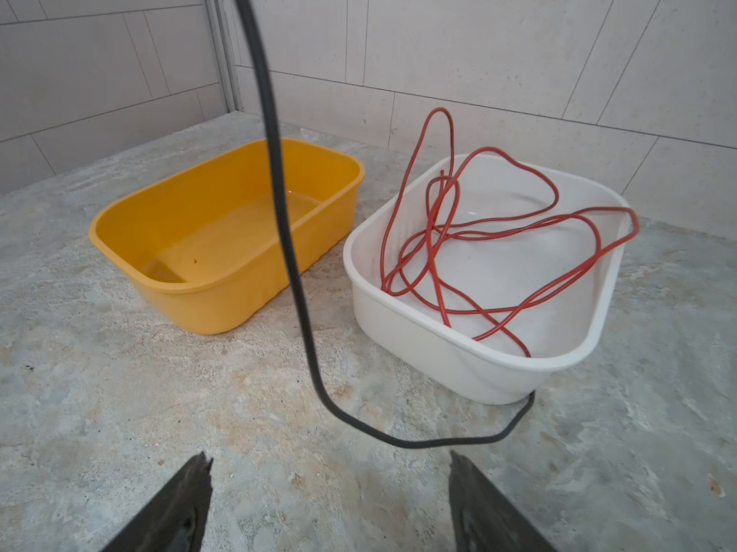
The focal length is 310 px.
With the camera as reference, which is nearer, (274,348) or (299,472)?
(299,472)

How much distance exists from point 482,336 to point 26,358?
0.36 m

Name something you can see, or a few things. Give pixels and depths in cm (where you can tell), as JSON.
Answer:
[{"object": "yellow tub", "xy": [211, 305], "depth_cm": 21.0}, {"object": "white tub", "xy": [426, 343], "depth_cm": 20.0}, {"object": "thin red wire", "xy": [432, 260]}]

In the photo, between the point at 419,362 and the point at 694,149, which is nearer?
the point at 419,362

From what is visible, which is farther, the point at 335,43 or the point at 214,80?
the point at 214,80

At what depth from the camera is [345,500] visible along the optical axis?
0.561 feet

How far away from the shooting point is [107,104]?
1.678 feet

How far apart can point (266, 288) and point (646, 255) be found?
1.257ft

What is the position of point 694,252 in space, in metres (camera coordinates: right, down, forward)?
(0.328, -0.020, 0.370)

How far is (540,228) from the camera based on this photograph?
1.144 feet

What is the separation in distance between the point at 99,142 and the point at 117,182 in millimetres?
180

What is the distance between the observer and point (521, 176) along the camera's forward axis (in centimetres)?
34.9

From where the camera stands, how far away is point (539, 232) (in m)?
0.35

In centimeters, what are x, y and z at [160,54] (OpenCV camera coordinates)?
(-39.4, -39.1, 56.4)

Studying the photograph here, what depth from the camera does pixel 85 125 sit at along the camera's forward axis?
494 mm

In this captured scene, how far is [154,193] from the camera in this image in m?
0.28

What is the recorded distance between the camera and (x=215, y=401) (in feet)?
0.67

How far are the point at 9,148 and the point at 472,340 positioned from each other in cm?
68.8
